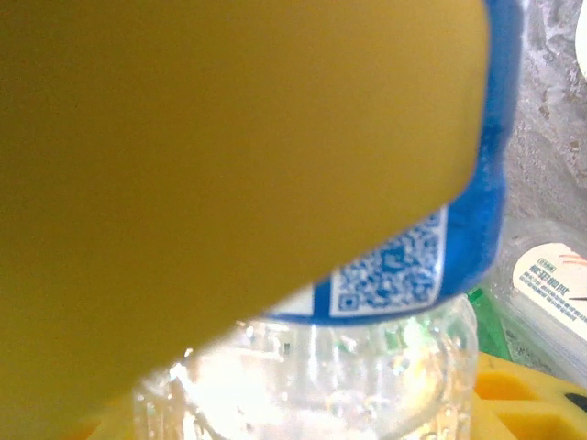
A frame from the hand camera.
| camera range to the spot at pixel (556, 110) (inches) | 10.2 |
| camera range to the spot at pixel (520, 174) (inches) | 9.9 |
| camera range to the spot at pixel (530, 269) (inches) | 6.9 |
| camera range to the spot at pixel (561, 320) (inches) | 6.4 |
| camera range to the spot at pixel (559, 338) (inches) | 6.5 |
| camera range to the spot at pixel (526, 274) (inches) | 6.9 |
